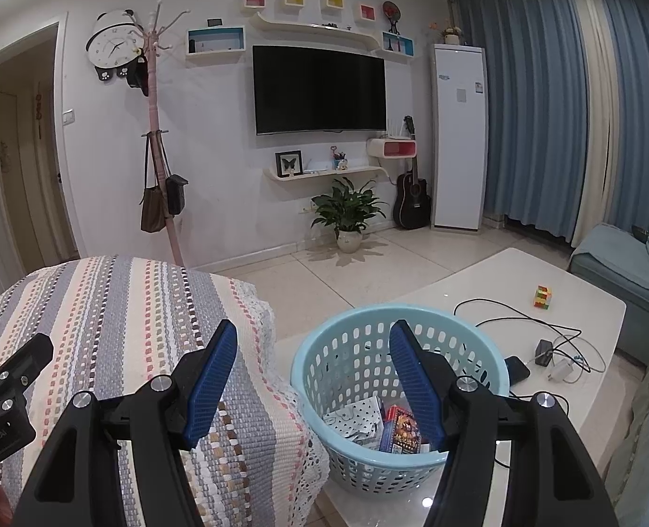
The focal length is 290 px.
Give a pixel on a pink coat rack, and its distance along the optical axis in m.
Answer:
[156,138], 1.260 m

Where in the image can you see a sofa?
(623, 275)

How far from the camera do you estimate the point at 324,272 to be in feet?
6.21

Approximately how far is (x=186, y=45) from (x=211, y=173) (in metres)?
0.88

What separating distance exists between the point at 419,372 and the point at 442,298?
86.9 cm

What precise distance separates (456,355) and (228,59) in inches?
76.68

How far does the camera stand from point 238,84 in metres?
1.54

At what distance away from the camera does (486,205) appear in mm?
2472

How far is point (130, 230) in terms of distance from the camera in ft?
5.08

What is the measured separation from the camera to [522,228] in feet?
7.64

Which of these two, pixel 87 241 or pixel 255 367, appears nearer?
pixel 255 367

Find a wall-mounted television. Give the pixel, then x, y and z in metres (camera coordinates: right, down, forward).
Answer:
(319,89), at (-0.025, -1.192, 1.751)

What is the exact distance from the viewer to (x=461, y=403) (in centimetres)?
6.8

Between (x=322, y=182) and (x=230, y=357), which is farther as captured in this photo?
(x=322, y=182)

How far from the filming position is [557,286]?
2.797 feet

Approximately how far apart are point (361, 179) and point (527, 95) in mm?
1738

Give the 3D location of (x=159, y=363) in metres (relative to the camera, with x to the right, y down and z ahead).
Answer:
(-0.148, 0.092, 0.222)

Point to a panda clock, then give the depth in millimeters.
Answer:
(114, 45), 1006 millimeters

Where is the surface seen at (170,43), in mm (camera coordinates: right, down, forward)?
(-941, -1357, 1219)

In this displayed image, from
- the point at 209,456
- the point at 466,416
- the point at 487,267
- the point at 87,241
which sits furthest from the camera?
the point at 87,241

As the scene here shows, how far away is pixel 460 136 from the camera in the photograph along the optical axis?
2.10 m
